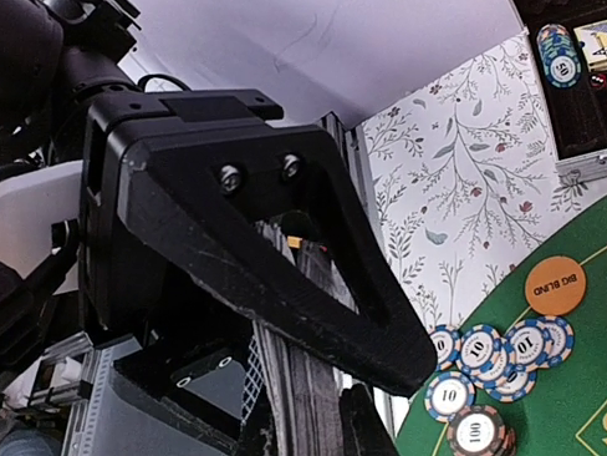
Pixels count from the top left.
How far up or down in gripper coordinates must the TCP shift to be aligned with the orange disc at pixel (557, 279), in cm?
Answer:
9.4 centimeters down.
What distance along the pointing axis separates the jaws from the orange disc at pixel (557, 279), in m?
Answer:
0.157 meters.
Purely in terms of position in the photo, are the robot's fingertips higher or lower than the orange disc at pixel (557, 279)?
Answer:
Lower.
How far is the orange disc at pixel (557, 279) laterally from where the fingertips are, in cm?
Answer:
18.6 centimeters to the right.
